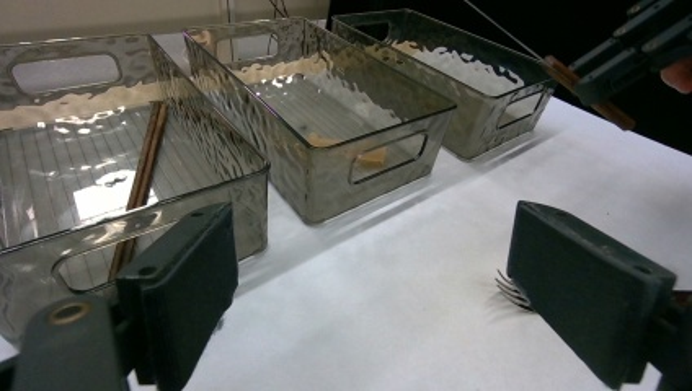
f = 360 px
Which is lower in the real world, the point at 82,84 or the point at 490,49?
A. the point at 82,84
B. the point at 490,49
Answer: A. the point at 82,84
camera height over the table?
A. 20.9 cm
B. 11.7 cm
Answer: A. 20.9 cm
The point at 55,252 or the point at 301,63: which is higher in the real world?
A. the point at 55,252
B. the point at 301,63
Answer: A. the point at 55,252
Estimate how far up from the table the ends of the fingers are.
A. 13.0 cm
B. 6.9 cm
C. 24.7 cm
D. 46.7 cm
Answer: A. 13.0 cm
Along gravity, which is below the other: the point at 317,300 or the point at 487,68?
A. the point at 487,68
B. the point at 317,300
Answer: B. the point at 317,300
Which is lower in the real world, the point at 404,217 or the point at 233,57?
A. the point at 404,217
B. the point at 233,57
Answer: A. the point at 404,217
